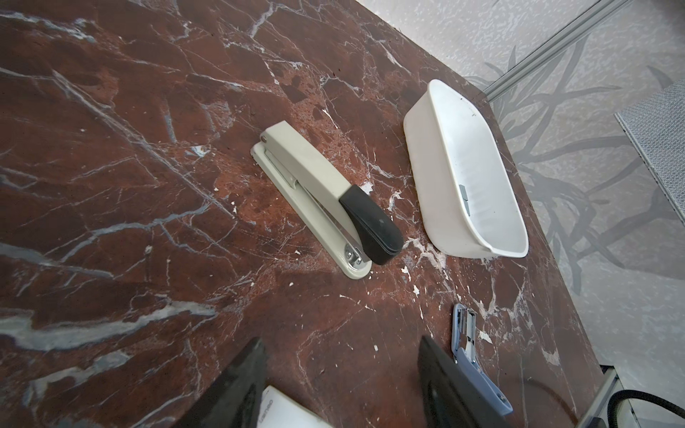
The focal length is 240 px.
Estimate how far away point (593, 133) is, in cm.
58.5
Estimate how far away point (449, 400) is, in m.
0.067
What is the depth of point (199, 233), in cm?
17.2
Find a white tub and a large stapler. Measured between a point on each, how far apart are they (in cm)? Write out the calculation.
White tub: at (457, 230), depth: about 27.6 cm
Large stapler: at (360, 237), depth: about 19.8 cm
Difference across the image: about 11.8 cm
Depth difference = 27.6 - 19.8 = 7.8 cm
Straight-line distance = sqrt(difference across the image^2 + depth difference^2) = sqrt(11.8^2 + 7.8^2) = 14.1 cm
